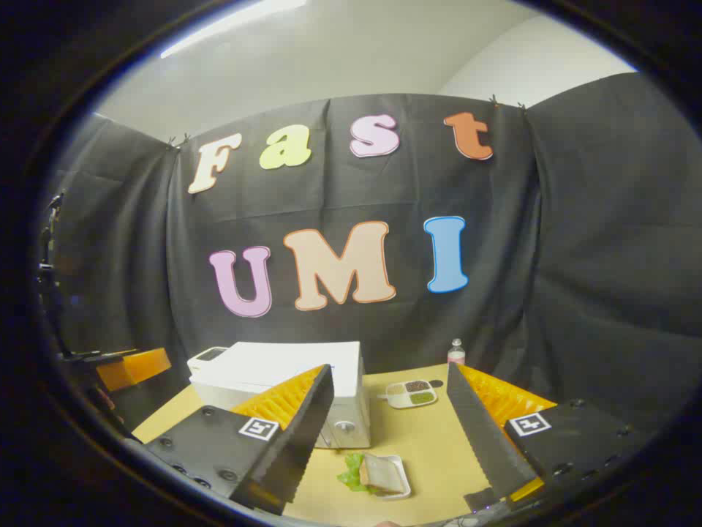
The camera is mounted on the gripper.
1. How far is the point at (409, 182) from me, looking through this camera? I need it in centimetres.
approx. 78.3 centimetres
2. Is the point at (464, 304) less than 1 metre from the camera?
yes
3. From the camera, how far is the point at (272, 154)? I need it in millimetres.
approx. 807 millimetres
